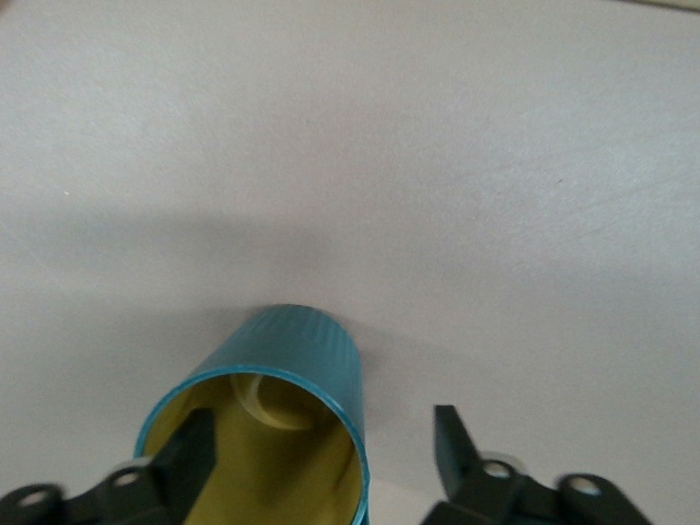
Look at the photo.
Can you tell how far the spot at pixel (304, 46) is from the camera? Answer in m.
That's 0.217 m.
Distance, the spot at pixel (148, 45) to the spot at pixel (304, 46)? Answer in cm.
It's about 8.2 cm.
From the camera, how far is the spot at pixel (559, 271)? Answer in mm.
Its depth is about 233 mm.
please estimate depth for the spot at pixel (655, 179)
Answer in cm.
The spot at pixel (655, 179) sits about 22.4 cm away.
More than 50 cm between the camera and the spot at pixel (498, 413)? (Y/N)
N
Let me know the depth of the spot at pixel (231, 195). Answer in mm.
229 mm or so.
